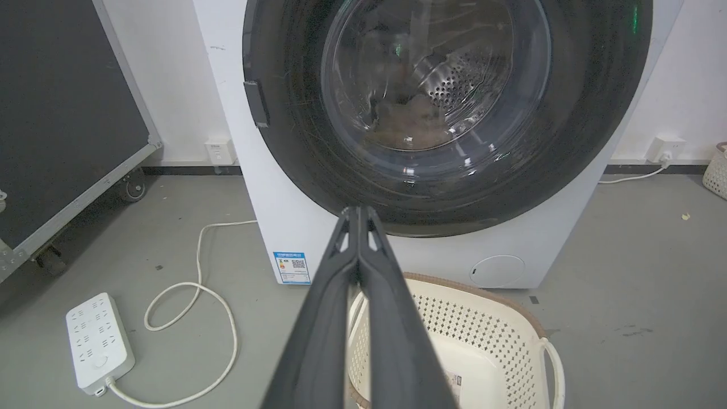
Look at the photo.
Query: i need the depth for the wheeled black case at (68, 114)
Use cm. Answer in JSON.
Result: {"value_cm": 72.2}
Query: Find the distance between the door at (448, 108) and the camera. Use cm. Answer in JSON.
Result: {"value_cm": 42.9}
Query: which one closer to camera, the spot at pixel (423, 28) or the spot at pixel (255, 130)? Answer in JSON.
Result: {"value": "spot at pixel (423, 28)"}
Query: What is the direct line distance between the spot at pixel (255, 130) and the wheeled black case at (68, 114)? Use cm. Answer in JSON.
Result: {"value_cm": 72.3}
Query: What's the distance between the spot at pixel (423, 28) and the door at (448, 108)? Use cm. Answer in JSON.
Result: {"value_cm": 12.0}
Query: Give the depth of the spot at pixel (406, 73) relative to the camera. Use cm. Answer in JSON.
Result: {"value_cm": 40.4}
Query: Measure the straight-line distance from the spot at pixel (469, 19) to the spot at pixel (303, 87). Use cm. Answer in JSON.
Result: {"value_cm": 23.3}
